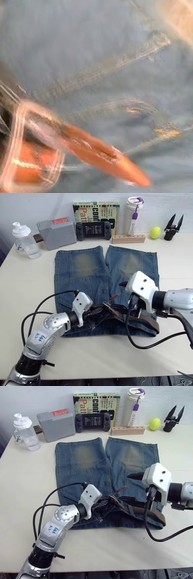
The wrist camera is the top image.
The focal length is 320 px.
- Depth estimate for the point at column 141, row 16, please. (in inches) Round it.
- 13 in
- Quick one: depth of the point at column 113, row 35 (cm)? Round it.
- 31 cm
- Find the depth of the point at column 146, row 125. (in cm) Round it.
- 25 cm
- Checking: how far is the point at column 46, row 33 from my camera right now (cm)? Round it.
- 28 cm
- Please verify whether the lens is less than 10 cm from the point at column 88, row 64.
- Nope
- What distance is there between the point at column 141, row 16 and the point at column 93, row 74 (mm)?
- 104 mm
